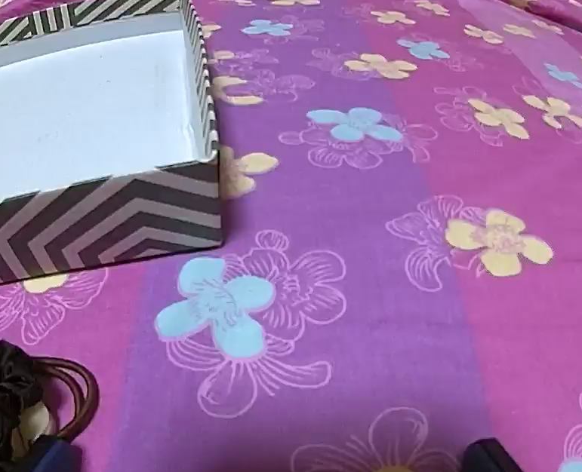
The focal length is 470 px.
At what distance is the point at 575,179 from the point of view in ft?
0.673

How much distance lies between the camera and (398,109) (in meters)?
0.233

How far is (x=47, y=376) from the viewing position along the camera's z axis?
0.117m

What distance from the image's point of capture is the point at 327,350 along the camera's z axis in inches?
5.06

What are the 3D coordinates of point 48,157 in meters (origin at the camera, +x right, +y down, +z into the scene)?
(-0.111, -0.040, 0.191)

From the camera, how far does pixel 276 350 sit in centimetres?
12.8

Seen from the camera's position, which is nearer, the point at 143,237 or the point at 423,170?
the point at 143,237

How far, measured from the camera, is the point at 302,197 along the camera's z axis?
0.175m

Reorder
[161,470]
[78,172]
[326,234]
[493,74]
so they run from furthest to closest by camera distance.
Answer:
1. [493,74]
2. [78,172]
3. [326,234]
4. [161,470]

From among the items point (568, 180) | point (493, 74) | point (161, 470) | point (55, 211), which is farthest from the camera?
point (493, 74)

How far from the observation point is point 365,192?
180 mm

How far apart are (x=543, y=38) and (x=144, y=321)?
1.498 ft

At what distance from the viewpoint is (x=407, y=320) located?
137mm

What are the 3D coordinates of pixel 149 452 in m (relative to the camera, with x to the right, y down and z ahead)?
(-0.036, 0.054, 0.104)

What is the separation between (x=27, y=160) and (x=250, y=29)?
0.619 feet

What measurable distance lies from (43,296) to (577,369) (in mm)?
179

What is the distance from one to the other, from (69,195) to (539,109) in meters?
0.270

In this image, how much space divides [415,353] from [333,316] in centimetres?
2.7

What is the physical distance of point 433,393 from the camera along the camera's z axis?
0.120 metres

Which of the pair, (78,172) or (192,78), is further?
(192,78)

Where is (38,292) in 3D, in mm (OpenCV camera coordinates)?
(-85, 17, 138)

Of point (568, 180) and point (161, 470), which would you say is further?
point (568, 180)

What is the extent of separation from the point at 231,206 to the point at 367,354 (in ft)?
0.249
